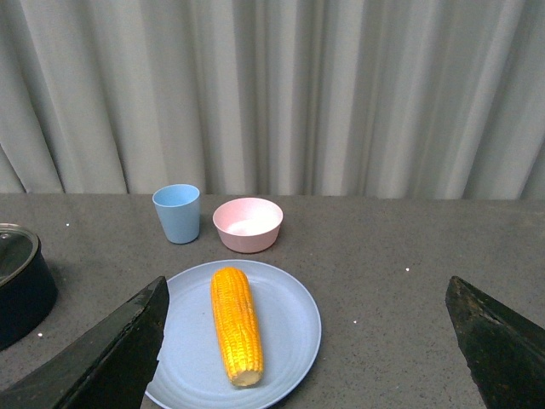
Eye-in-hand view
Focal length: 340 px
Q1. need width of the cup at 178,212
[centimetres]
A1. 6.9 centimetres.

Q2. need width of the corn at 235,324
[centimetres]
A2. 4.7 centimetres.

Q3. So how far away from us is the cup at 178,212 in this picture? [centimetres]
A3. 54.1 centimetres.

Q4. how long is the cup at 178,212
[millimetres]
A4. 106 millimetres.

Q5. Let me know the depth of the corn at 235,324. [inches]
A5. 14.9 inches.

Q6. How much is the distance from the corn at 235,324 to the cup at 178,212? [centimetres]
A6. 23.2 centimetres.

